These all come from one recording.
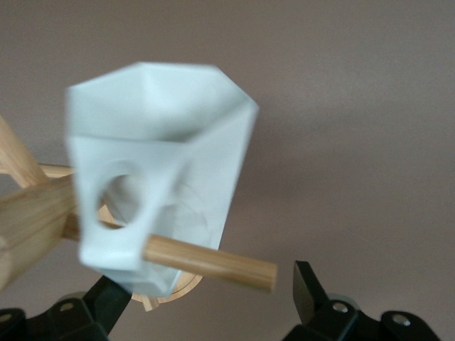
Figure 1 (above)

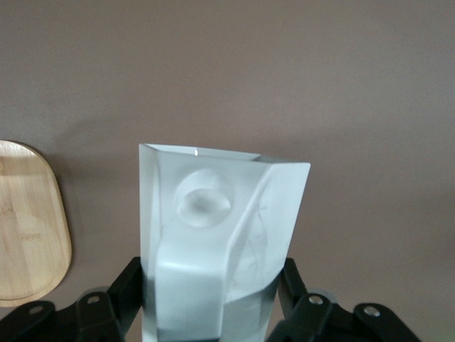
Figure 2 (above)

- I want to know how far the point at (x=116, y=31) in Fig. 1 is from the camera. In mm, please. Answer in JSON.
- {"estimate_mm": 329}
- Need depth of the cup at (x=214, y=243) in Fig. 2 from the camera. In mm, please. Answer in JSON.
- {"estimate_mm": 108}
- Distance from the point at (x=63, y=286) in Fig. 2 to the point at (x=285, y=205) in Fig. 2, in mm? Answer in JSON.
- {"estimate_mm": 398}
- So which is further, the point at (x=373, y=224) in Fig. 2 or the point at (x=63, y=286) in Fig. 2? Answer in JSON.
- {"estimate": "point at (x=373, y=224) in Fig. 2"}
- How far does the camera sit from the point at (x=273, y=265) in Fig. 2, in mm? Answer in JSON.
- {"estimate_mm": 129}
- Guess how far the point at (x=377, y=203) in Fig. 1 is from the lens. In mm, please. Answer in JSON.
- {"estimate_mm": 418}
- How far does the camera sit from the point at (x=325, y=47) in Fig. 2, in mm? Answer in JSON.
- {"estimate_mm": 448}
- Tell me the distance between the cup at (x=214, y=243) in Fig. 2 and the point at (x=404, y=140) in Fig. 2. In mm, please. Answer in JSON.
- {"estimate_mm": 525}
